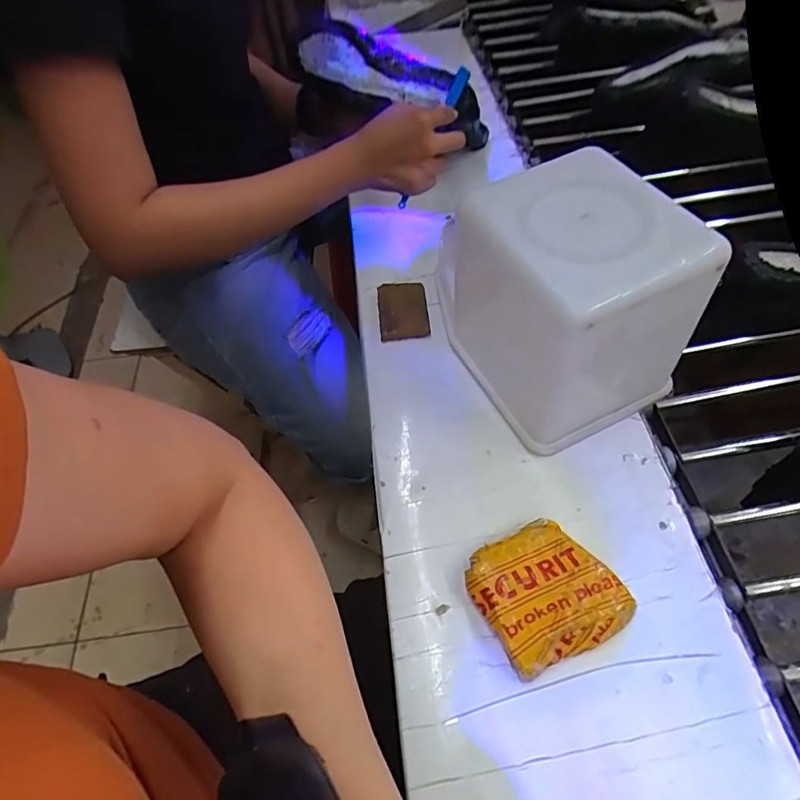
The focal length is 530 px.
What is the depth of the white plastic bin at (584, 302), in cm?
42.9
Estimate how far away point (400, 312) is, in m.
0.537
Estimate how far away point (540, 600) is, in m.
0.361
